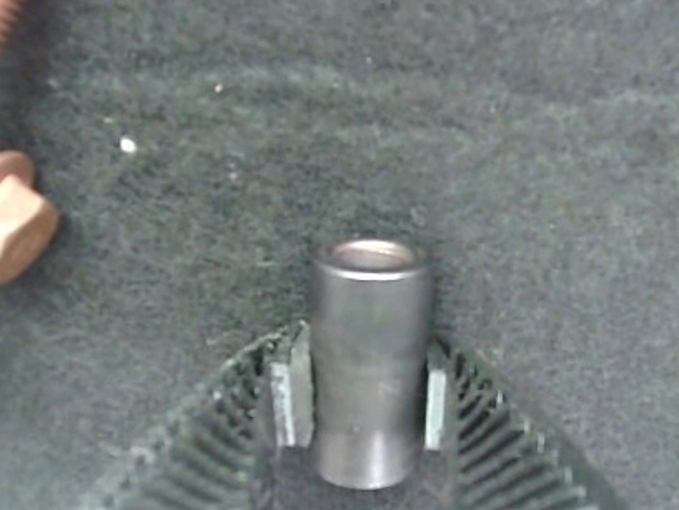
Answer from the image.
est. length of the dark sleeve: 3.8 cm
width of the dark sleeve: 1.6 cm
the dark sleeve depth estimate: 10.3 cm
